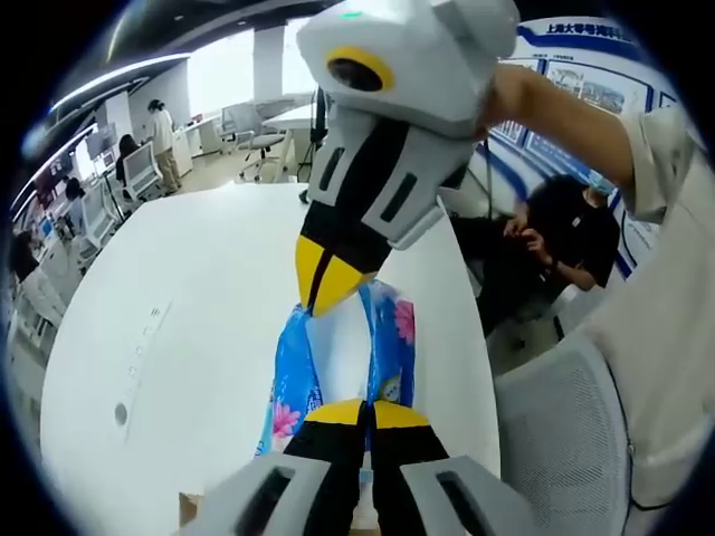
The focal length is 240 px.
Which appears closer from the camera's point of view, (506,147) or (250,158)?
(506,147)

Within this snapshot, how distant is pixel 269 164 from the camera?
2.358 metres

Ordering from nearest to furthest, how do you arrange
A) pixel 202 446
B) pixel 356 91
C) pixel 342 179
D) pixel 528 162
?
pixel 356 91 → pixel 342 179 → pixel 202 446 → pixel 528 162

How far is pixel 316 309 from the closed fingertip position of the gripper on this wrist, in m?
0.052

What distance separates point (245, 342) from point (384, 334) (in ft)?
0.866

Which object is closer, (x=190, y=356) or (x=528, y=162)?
(x=190, y=356)

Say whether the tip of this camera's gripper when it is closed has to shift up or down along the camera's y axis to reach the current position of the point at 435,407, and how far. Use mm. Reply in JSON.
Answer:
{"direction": "down", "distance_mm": 100}

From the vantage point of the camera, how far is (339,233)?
0.121m

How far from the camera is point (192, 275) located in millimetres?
377

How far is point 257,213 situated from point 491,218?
919 mm

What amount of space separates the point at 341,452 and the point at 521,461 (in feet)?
1.075

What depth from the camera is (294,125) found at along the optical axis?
148.7 cm

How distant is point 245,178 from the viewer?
2.273 meters

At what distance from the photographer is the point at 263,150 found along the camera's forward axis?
2.116 metres

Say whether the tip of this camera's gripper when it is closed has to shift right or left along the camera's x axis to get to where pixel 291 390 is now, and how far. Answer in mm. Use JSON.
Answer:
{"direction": "left", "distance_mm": 47}

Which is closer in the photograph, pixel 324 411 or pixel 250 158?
pixel 324 411

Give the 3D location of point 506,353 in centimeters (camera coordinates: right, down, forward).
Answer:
(82.3, 36.7, 120.0)

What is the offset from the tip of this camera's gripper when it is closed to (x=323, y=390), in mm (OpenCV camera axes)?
(-25, 10, 10)

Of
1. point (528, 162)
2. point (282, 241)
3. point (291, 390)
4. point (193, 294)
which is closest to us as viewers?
point (291, 390)

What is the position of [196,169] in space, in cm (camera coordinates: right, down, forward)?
(-275.8, -196.2, 261.7)

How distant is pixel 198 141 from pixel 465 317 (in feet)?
15.621

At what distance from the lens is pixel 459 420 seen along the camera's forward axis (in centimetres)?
26.2

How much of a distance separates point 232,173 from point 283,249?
2887 millimetres

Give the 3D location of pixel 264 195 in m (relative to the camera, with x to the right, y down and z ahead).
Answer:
(-0.293, -0.269, 0.574)

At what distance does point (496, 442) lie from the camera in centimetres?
23.8

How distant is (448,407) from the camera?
27.4 centimetres
